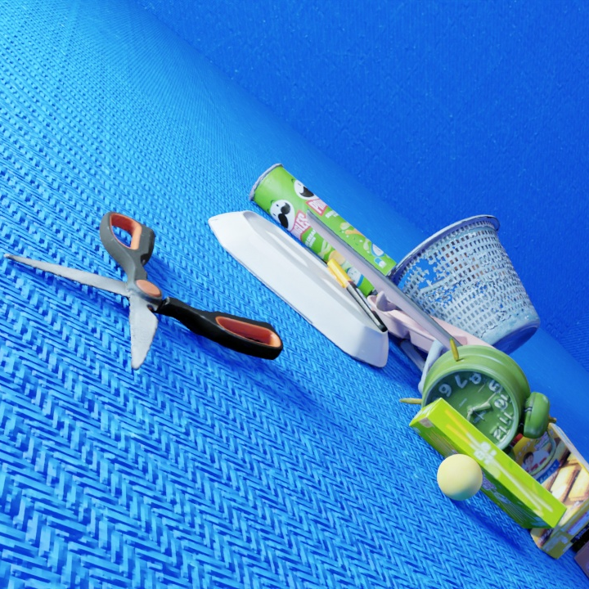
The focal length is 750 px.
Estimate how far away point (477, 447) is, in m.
0.711
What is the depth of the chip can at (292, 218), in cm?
111.1
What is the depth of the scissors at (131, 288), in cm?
55.0
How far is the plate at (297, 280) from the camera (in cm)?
88.2
